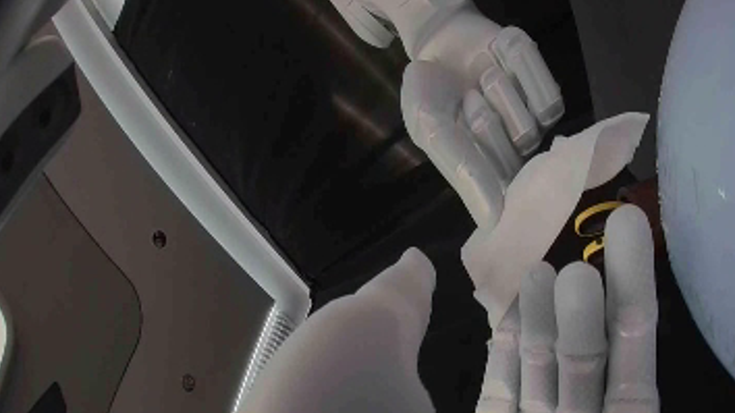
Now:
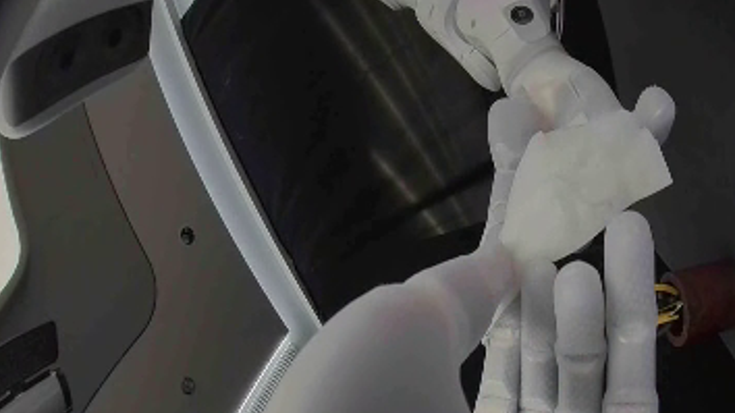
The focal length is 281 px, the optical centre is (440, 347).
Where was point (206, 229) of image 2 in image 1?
[176, 227]
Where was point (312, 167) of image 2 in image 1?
[270, 132]
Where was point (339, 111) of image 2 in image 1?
[287, 70]
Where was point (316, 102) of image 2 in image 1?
[263, 68]
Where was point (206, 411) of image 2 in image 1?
[210, 400]
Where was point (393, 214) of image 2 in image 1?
[363, 156]
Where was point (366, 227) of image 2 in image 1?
[333, 178]
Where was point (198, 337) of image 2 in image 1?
[189, 333]
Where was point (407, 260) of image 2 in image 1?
[380, 201]
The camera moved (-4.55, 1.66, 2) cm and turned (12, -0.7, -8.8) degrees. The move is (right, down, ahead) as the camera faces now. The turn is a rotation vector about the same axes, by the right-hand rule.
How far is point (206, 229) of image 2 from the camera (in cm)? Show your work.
Match in image 1: (176, 227)
Lens distortion: too large to triangulate
Estimated depth ≈ 102.1 cm
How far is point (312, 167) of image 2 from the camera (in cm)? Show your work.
Match in image 1: (270, 132)
Lens distortion: too large to triangulate
Estimated depth ≈ 115.1 cm
